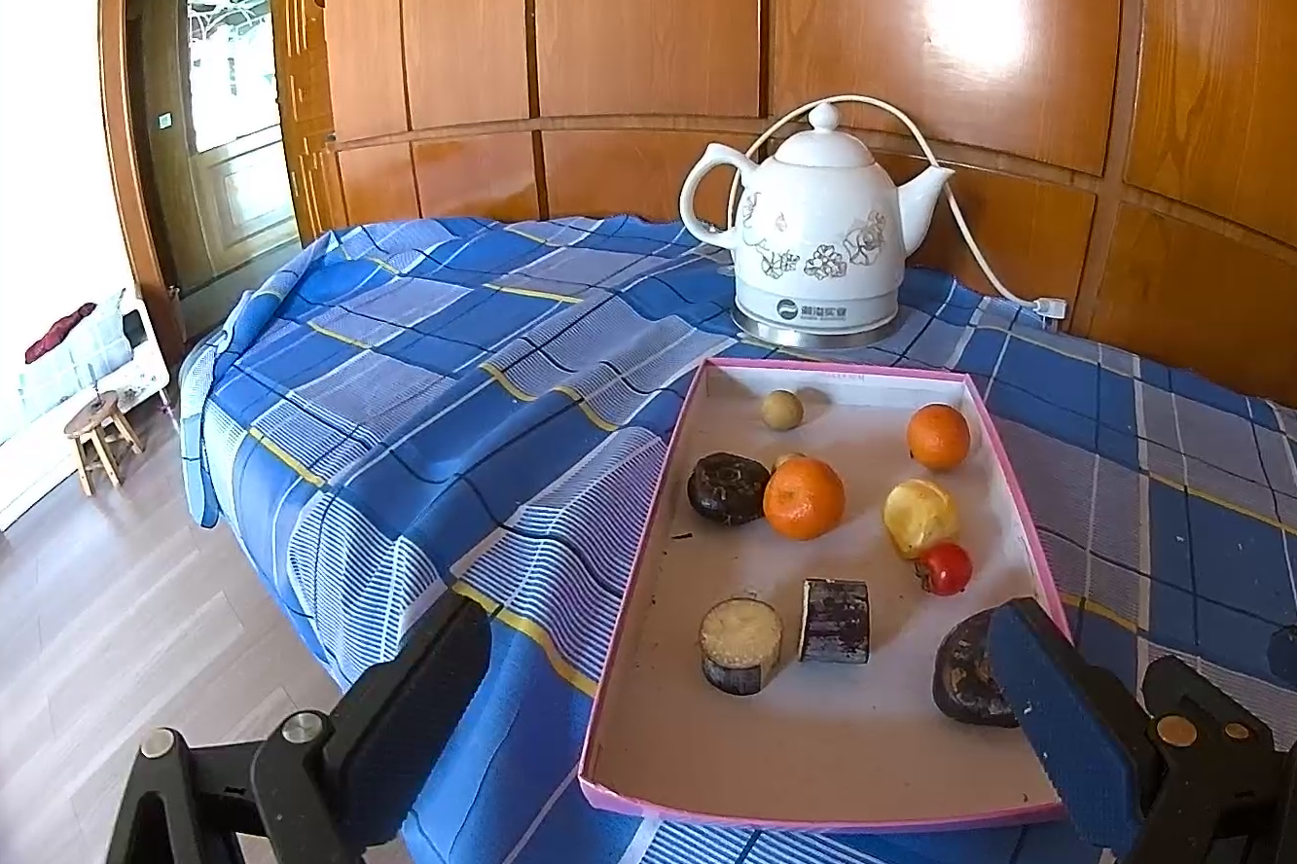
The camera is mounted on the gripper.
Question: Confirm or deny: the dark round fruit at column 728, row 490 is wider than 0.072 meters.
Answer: no

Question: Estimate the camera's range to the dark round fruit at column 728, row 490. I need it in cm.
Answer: 30.4 centimeters, roughly.

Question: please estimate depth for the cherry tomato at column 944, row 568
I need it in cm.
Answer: Looks like 26.3 centimeters.

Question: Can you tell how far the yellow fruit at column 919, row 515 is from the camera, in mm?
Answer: The depth is 289 millimeters.

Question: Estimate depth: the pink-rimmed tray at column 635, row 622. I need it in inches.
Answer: Estimated at 9.8 inches.

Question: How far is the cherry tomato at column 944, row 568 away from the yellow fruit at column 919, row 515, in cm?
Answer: Best guess: 3.5 centimeters.

